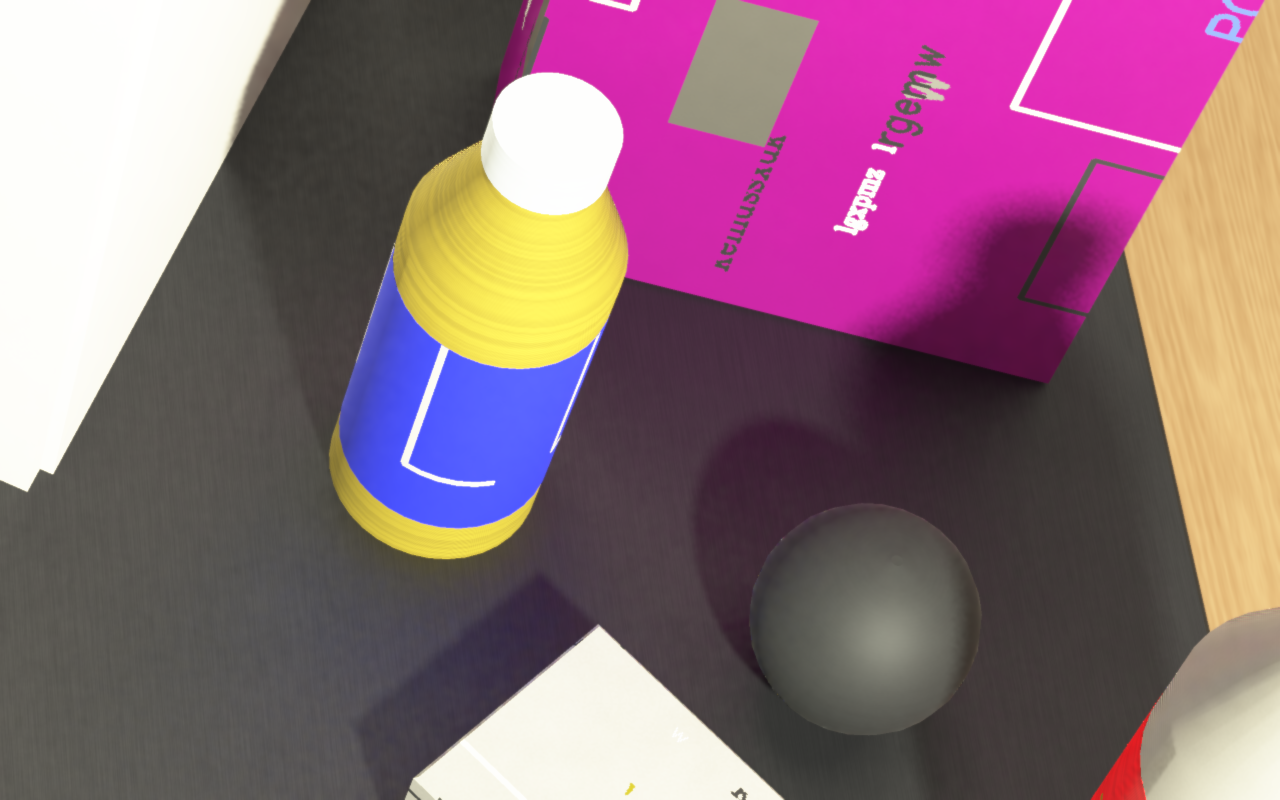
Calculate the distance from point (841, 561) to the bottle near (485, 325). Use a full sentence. Point (841, 561) and the bottle near (485, 325) are 11.1 cm apart.
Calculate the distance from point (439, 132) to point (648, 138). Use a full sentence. Point (439, 132) and point (648, 138) are 8.3 cm apart.
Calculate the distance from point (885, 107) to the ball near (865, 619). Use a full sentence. Point (885, 107) and the ball near (865, 619) are 12.8 cm apart.
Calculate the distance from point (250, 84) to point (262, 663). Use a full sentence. Point (250, 84) and point (262, 663) are 15.9 cm apart.
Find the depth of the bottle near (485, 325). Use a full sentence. From where the picture was taken, the bottle near (485, 325) is about 101.8 cm away.
